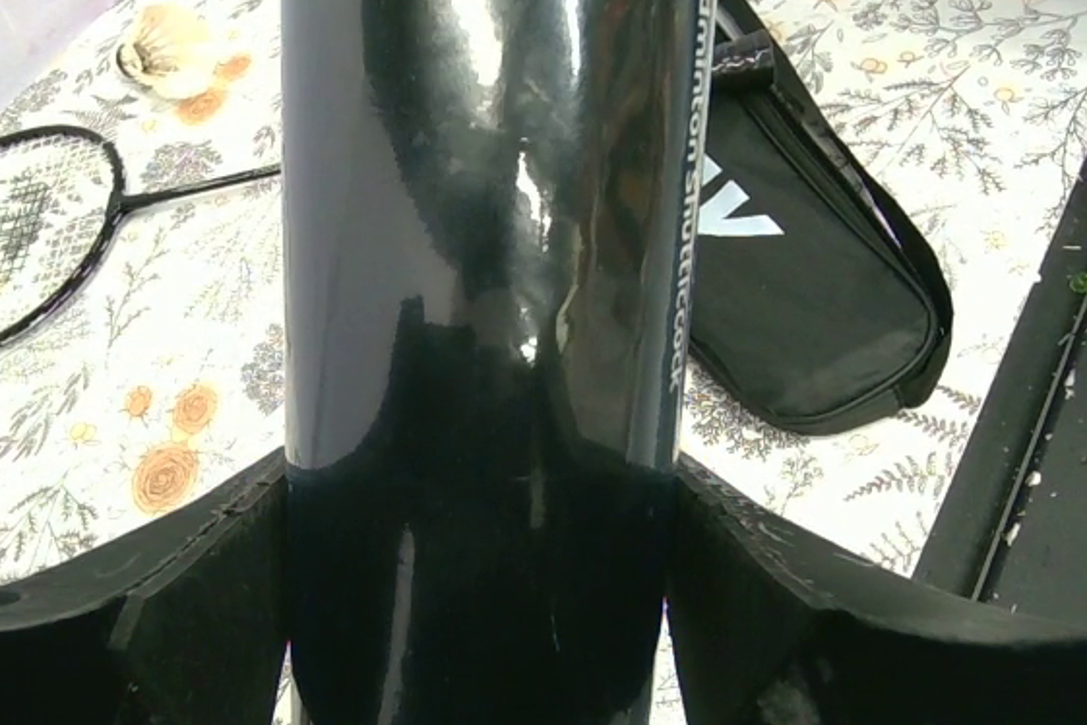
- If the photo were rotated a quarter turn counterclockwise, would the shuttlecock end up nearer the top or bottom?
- bottom
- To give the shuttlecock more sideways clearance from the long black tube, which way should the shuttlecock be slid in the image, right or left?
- left
